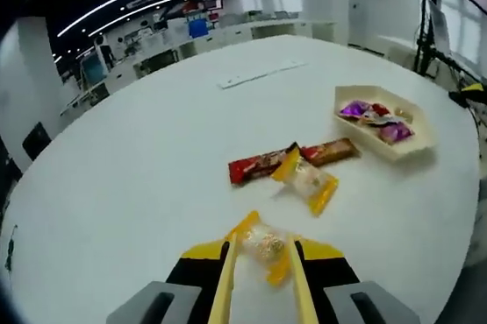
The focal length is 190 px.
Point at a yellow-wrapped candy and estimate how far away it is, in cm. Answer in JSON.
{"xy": [312, 183], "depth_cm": 19.0}
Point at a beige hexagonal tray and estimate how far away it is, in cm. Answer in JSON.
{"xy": [357, 132], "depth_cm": 23.5}
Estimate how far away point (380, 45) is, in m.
3.05
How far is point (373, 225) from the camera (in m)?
0.16
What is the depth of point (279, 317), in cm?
11.7
